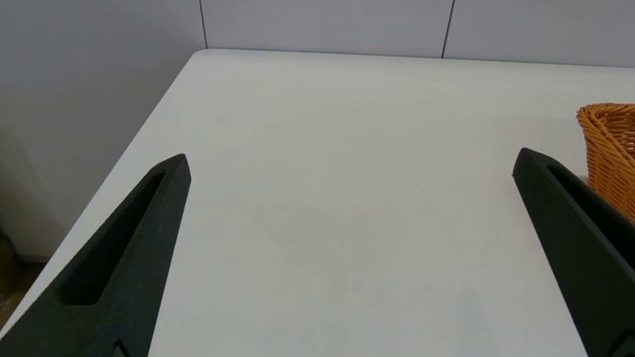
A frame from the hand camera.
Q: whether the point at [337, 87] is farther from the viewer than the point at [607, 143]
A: Yep
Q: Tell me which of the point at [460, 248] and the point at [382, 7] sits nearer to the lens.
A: The point at [460, 248], I think.
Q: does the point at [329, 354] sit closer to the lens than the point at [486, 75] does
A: Yep
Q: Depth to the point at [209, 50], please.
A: I'd estimate 67.0 centimeters.
